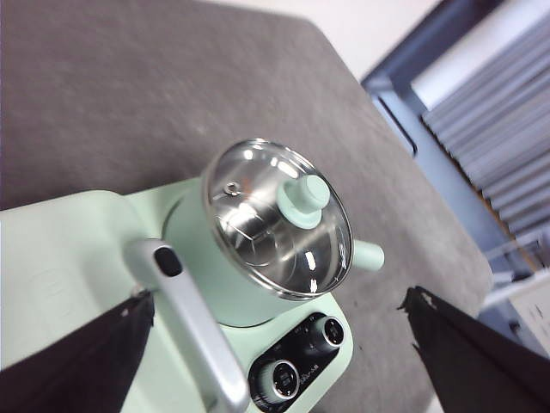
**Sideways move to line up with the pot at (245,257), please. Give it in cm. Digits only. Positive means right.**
-3.0

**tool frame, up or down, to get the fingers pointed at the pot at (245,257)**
down

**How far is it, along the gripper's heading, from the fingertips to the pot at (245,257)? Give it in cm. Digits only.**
17.2

